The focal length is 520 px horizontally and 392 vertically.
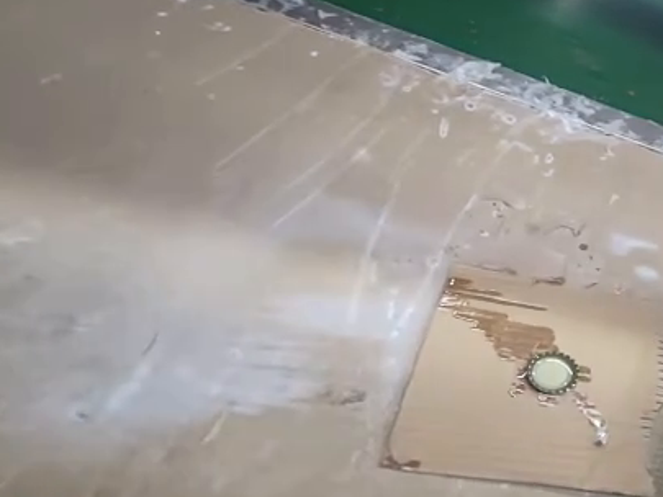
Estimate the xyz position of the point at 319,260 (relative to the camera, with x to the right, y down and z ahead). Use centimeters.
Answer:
(-0.5, 1.0, 34.8)

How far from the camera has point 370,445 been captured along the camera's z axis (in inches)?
11.43

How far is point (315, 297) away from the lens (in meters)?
0.336

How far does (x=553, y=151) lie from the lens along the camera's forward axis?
1.242 ft

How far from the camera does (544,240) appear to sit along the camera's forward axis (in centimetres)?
33.9

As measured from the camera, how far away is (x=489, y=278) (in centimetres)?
32.7

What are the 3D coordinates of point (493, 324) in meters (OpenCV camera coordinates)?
(0.090, 0.062, 0.310)

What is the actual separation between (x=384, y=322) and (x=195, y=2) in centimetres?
33.4

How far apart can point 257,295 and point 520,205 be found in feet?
0.576

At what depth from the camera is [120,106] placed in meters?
0.406

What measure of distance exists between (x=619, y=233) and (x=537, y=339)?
0.125 metres

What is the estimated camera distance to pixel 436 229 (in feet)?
1.149

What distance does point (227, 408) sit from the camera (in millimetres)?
309

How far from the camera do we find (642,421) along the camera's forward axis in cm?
26.7

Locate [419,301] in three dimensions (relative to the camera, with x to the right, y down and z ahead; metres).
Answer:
(0.049, 0.043, 0.327)
